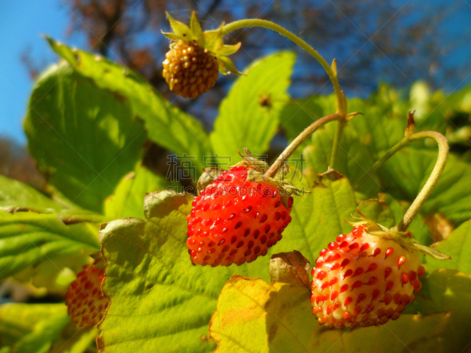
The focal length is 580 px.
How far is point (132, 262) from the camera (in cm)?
6.9
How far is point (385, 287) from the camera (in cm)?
6.1
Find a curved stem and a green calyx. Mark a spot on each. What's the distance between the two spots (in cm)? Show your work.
Curved stem: pixel (297, 41), depth ≈ 7.3 cm
Green calyx: pixel (254, 176), depth ≈ 6.8 cm
Gap across the image ≈ 1.8 cm
Depth gap = 7.3 - 6.8 = 0.5 cm
Total distance = √(gap across the image² + depth gap²) = √(1.8² + 0.5²) = 1.9 cm
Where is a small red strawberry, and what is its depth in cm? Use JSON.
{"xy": [366, 277], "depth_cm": 6.1}
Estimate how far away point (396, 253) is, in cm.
6.2
